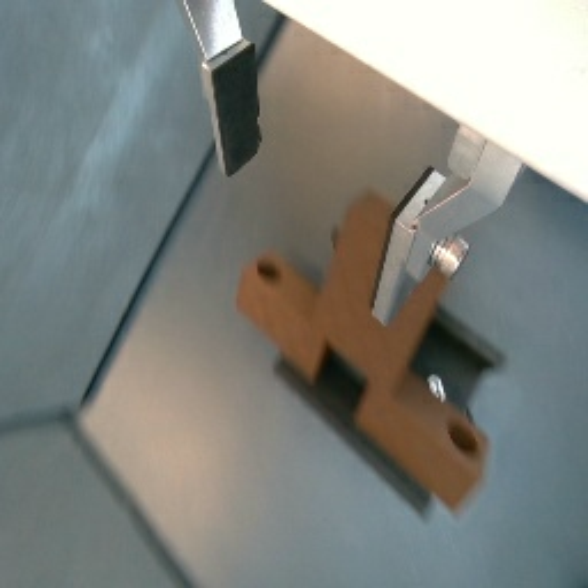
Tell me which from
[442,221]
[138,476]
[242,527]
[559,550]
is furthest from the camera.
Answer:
[138,476]

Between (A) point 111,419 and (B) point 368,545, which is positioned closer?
(B) point 368,545

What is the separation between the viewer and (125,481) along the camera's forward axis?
12.25 inches

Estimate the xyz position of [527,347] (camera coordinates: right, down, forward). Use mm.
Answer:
(166, 28, 245)

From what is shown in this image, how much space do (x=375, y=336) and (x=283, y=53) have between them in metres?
0.23

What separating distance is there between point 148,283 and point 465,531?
0.974ft

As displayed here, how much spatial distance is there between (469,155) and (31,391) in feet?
1.19

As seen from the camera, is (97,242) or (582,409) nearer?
(582,409)

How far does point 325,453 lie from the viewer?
0.27 meters

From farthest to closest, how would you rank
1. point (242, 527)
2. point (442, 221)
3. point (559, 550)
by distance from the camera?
point (242, 527) > point (559, 550) > point (442, 221)

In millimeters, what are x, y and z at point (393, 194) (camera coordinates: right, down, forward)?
(85, -60, 287)

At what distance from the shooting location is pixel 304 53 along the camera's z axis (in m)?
0.33

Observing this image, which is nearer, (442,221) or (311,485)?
(442,221)

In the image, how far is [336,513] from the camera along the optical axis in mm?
262

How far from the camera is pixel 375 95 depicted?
0.30m

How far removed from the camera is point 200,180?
1.106ft

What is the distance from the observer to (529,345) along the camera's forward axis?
0.804 ft

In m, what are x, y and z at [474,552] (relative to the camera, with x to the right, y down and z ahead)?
(0.124, 0.129, 0.236)

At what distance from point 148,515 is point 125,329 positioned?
0.12 m

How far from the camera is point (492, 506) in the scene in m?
0.24

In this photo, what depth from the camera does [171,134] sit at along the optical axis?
1.043 ft

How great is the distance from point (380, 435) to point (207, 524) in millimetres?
153
